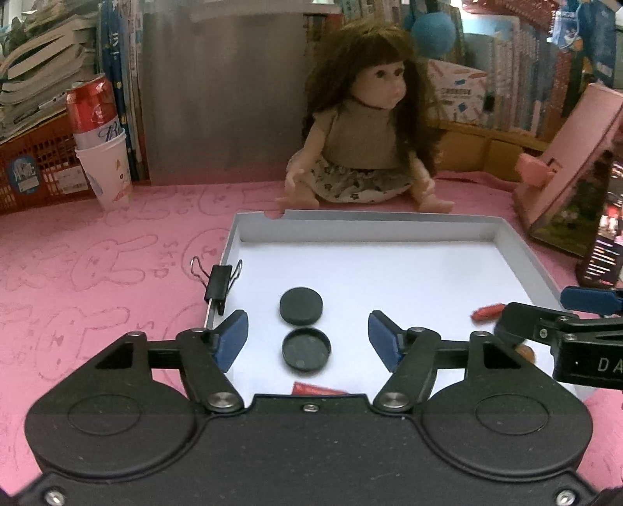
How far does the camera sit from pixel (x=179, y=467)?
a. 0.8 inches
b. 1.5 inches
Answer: b
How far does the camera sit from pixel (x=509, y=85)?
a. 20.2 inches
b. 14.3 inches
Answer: b
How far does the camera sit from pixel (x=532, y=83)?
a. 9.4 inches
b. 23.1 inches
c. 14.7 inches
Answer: c
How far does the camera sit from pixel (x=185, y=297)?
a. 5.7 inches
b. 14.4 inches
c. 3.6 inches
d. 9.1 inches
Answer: d
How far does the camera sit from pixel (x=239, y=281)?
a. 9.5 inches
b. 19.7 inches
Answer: a
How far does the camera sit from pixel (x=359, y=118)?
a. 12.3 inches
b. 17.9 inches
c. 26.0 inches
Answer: a
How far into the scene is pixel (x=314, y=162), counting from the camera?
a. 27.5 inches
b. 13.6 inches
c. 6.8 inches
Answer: b
